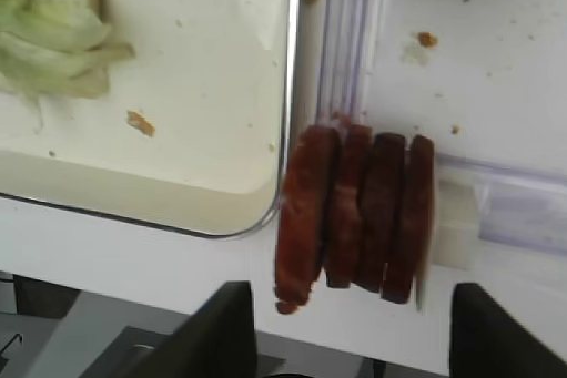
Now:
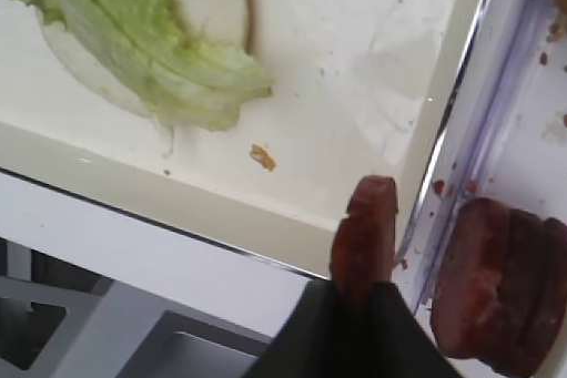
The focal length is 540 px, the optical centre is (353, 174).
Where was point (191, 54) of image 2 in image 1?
[32, 16]
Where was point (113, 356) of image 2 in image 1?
[72, 375]
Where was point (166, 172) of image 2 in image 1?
[51, 153]
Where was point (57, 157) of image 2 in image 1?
out of view
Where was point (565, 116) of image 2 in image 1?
[420, 36]
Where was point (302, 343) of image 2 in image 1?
on the gripper
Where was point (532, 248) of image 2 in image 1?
[385, 161]
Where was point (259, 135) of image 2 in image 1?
[132, 101]
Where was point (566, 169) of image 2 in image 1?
[432, 89]
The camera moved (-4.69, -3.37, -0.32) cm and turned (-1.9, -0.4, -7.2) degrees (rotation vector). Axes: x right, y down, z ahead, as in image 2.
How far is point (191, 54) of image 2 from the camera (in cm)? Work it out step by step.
Same point in image 1: (32, 16)
Lens distortion: small
Without the rotation = (32, 16) rotated by (1.9, 0.4, 7.2) degrees = (57, -42)
Shift in x = 57 - 191 = -134 px
Pixels from centre = 57 - 353 = -296 px
Depth = (focal length · move right - pixels from centre · move ahead) / shift = (540 · (-4.69) - (-296) · (-0.32)) / (-134) = (-2532.6 - 94.72) / (-134) = -2627.32 / (-134) = 19.6 cm
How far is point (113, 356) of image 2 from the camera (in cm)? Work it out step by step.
Same point in image 1: (72, 375)
Lens distortion: small
Without the rotation = (72, 375) rotated by (1.9, 0.4, 7.2) degrees = (58, 318)
Shift in x = 58 - 113 = -55 px
Pixels from centre = 58 - 353 = -295 px
Depth = (focal length · move right - pixels from centre · move ahead) / shift = (540 · (-4.69) - (-295) · (-0.32)) / (-55) = (-2532.6 - 94.4) / (-55) = -2627 / (-55) = 47.8 cm
